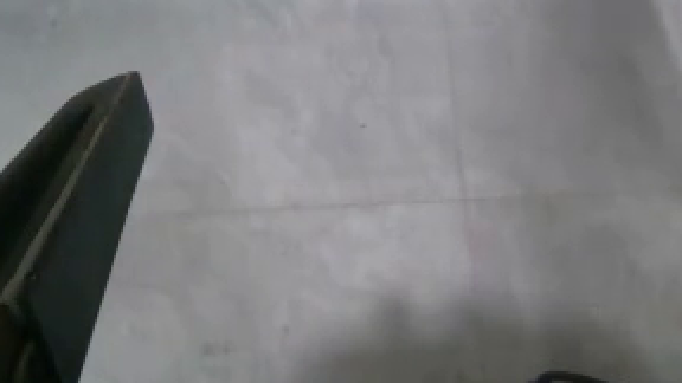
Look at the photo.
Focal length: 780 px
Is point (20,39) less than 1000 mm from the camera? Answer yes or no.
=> Yes
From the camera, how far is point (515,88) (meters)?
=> It's roughly 0.817 m from the lens.
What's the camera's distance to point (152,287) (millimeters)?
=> I'd estimate 744 mm.
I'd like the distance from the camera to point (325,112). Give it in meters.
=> I'd say 0.789 m.
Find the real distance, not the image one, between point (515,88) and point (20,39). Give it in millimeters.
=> My estimate is 497 mm.
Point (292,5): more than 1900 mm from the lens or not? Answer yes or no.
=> No
